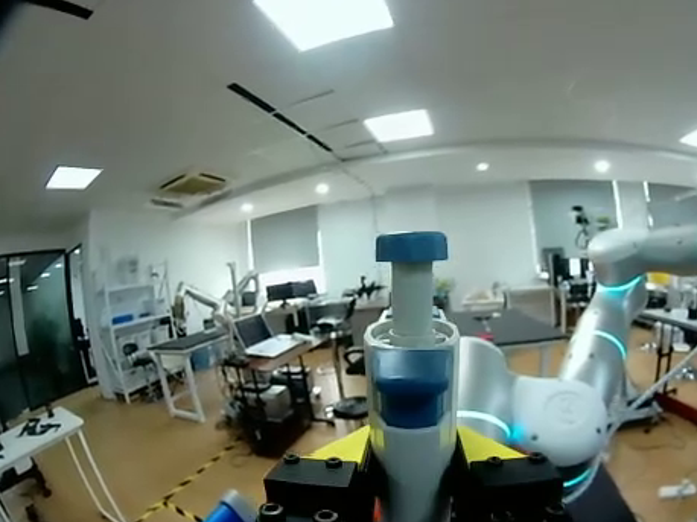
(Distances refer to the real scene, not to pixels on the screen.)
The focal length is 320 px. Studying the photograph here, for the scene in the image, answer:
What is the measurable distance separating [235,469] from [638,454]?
266.9cm

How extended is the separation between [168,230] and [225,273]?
1.524m

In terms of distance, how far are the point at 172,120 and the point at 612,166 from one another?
542.9 centimetres

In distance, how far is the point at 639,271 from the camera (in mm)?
394

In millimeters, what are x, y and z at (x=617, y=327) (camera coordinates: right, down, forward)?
(413, 92, 366)

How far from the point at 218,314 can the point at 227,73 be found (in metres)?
1.916

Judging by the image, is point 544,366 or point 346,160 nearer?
point 544,366

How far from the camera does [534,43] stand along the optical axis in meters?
1.492

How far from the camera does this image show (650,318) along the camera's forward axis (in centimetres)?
164.2

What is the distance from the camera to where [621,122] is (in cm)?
224.5

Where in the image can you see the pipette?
[411, 384]

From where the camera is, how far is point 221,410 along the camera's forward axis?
114.82 inches

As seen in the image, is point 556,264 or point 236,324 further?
point 556,264

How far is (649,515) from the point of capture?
604 millimetres

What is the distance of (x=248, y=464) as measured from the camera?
1878mm

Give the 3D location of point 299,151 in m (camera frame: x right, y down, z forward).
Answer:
(-0.601, -1.262, 3.562)

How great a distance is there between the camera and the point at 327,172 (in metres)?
4.093
